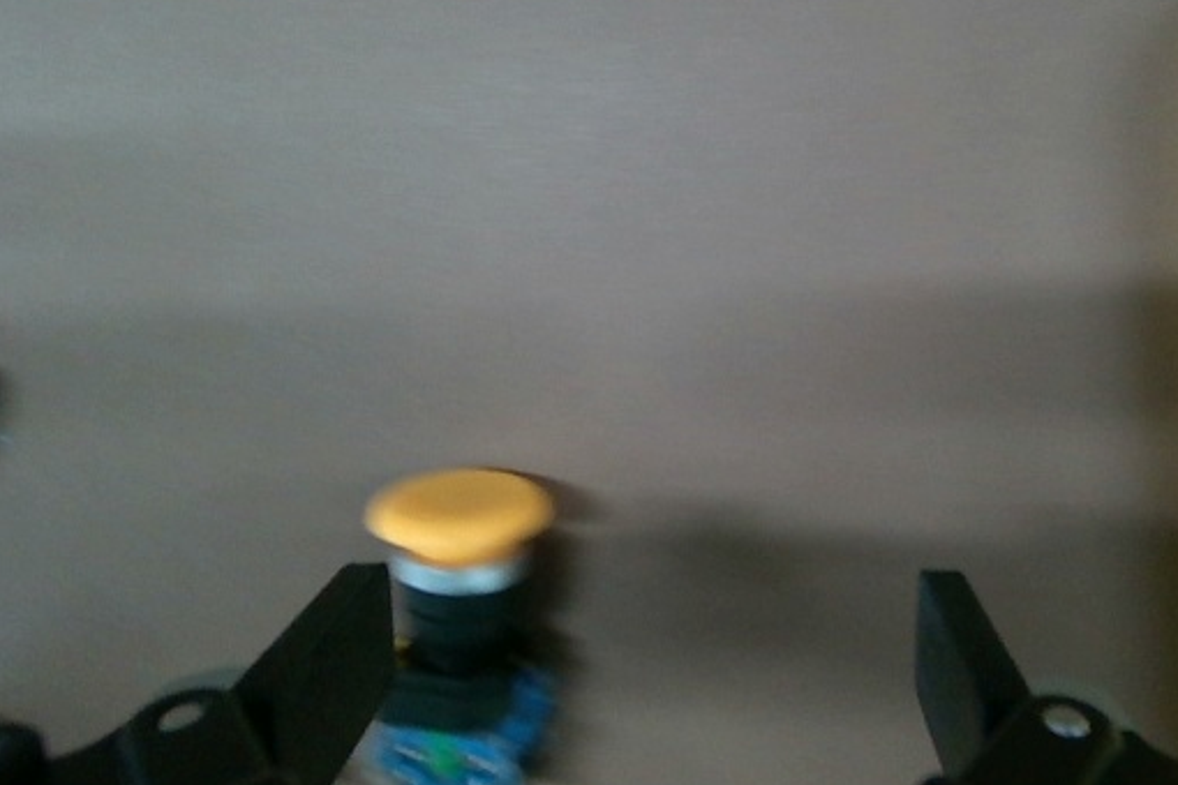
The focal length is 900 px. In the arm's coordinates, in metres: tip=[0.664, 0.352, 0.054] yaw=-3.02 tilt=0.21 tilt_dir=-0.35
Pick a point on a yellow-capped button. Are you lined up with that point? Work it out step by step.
Yellow-capped button: at (456, 516)
Spot straight below the gripper: (718, 503)
Gap right in the picture ~ -0.056 m
Gap up in the picture ~ 0.002 m
Picture right, in the arm's axes = (cos(yaw), sin(yaw)) = (cos(-3.02), sin(-3.02)) = (-0.993, -0.121)
Picture up, in the arm's axes = (-sin(yaw), cos(yaw)) = (0.121, -0.993)
Move = gap right * picture right + gap up * picture up = -0.056 * (-0.993, -0.121) + 0.002 * (0.121, -0.993) = (0.056, 0.005) m
Target = tip + move = (0.664, 0.352) + (0.056, 0.005) = (0.720, 0.357) m
Distance to move = sqrt(0.056**2 + 0.005**2) = 0.056 m
Lined up (within 0.02 m)? 0.056 >= 0.02, so no
